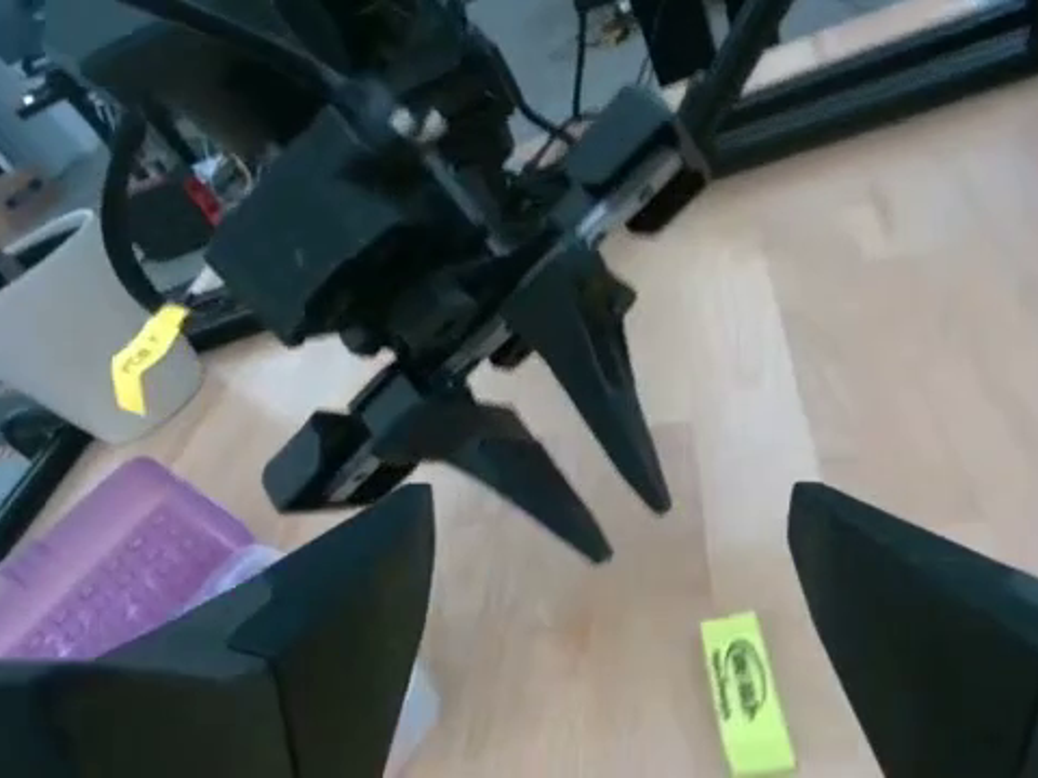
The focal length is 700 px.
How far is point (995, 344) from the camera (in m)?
0.285
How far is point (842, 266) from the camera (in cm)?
35.6
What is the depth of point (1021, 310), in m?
0.292
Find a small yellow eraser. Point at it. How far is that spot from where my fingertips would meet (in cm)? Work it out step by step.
Where the fingertips would meet: pixel (617, 517), depth: about 11.0 cm
Small yellow eraser: pixel (751, 720), depth: about 21.7 cm
Forward = object depth - fingertip depth = 21.7 - 11.0 = 10.7 cm
Right of the fingertips: about 5.2 cm
Down from the fingertips: about 8.2 cm
Total distance = sqrt(forward^2 + right^2 + down^2) = sqrt(10.7^2 + 5.2^2 + 8.2^2) = 14.4 cm
